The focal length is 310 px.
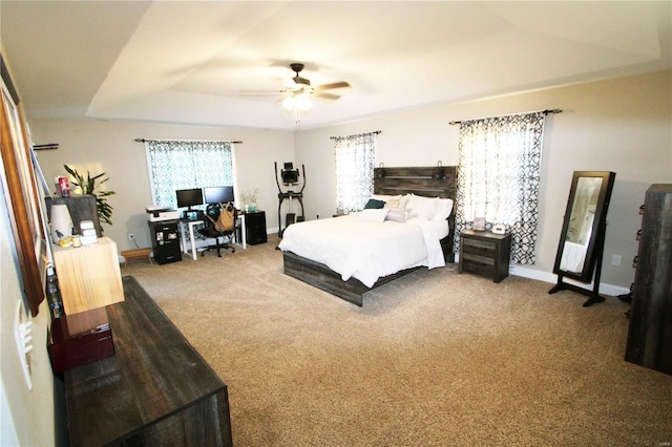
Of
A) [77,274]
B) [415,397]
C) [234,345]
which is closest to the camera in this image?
[77,274]

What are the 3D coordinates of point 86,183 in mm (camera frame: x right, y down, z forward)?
(-3748, -608, 4695)

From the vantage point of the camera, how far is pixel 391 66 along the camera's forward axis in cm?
382

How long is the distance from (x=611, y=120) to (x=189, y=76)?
4741mm

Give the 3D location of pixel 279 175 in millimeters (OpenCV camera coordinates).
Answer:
(-1293, -1100, 7191)

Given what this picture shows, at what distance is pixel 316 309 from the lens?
342 cm

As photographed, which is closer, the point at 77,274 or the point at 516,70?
the point at 77,274

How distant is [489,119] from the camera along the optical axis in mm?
4121

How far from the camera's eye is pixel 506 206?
415cm

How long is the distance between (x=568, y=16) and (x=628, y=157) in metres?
1.94

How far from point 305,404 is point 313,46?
2954mm

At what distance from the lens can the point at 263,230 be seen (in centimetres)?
638

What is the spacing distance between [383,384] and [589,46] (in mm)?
3377

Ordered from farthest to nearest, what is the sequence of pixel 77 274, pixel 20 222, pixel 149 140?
pixel 149 140 → pixel 77 274 → pixel 20 222

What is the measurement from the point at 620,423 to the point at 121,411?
105 inches

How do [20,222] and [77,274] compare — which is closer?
[20,222]

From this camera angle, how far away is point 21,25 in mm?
1391

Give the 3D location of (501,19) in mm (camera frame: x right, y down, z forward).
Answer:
(1306, -1613, 2467)

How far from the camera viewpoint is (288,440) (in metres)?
1.84

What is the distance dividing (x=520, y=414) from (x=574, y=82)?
3.49m

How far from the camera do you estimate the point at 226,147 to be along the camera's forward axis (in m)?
6.31

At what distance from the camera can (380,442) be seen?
5.90 feet
